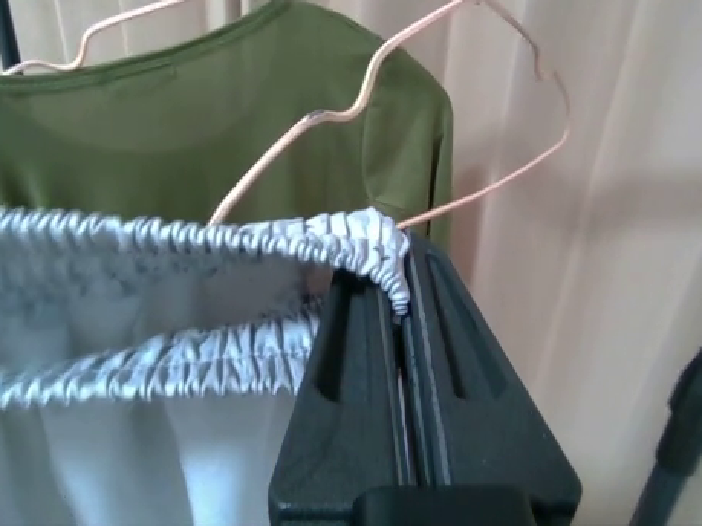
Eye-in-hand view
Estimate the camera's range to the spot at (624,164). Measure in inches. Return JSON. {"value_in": 19}
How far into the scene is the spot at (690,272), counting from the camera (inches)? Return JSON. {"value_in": 20}
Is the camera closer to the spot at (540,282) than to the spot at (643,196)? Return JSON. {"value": false}
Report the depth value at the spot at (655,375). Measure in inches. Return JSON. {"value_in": 22}
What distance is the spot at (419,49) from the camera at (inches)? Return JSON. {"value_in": 20}
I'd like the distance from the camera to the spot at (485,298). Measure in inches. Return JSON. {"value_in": 24}
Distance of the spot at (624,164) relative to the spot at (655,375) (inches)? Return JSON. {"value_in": 10}
